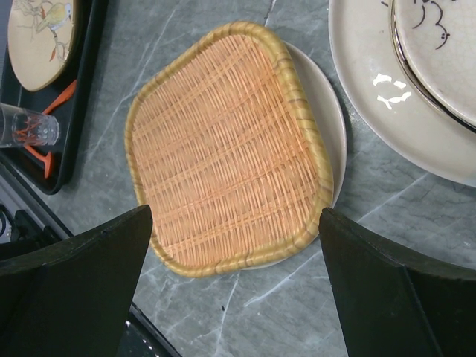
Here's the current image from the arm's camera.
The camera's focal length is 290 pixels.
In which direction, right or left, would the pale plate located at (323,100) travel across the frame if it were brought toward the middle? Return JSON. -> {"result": "left"}
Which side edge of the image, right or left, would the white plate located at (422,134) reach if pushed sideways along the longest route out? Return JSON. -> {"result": "left"}
